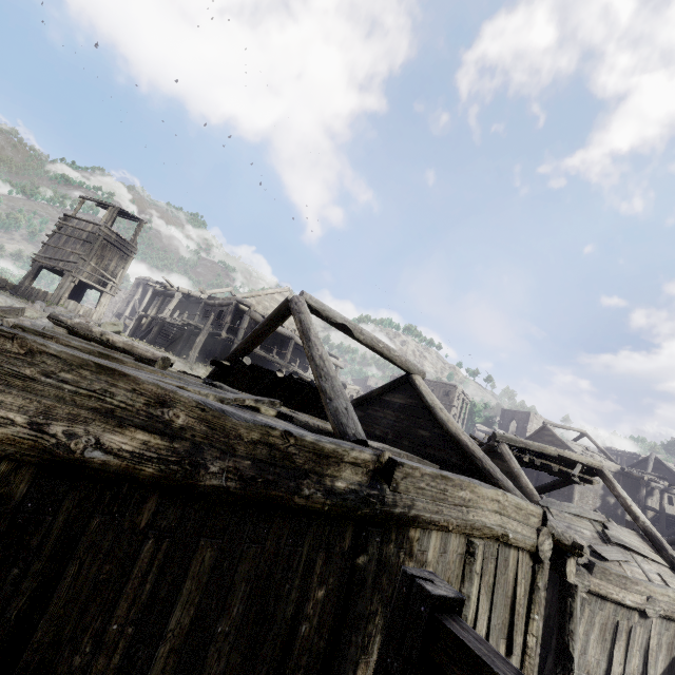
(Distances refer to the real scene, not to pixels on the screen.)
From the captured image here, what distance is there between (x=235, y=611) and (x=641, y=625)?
13.5m

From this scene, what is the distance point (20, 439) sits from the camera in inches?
94.3

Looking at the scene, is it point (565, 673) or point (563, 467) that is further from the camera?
point (563, 467)

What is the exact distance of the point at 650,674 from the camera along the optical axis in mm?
9781

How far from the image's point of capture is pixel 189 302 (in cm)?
2883

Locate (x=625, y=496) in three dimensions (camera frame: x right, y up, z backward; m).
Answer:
(11.77, -6.47, -13.77)

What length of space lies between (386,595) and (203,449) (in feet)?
10.6

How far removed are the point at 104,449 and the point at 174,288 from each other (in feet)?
90.4

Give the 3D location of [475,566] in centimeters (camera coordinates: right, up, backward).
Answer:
(219, -365, -536)

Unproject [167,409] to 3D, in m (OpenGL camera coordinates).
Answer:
(-1.55, -0.66, -3.08)

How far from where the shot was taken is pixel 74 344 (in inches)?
183

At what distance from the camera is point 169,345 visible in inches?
1091

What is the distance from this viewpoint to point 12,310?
12.5 ft

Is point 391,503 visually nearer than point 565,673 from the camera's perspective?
Yes

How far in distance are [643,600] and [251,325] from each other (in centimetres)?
2420

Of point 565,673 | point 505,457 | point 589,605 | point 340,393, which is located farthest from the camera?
point 505,457

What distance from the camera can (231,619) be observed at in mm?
3309

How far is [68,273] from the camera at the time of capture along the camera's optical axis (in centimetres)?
2220

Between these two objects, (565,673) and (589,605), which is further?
(589,605)

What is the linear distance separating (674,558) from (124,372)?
17581mm

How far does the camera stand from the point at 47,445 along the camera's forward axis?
2.48 m

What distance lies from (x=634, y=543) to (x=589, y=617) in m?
3.63

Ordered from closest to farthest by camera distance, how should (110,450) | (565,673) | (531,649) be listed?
1. (110,450)
2. (531,649)
3. (565,673)
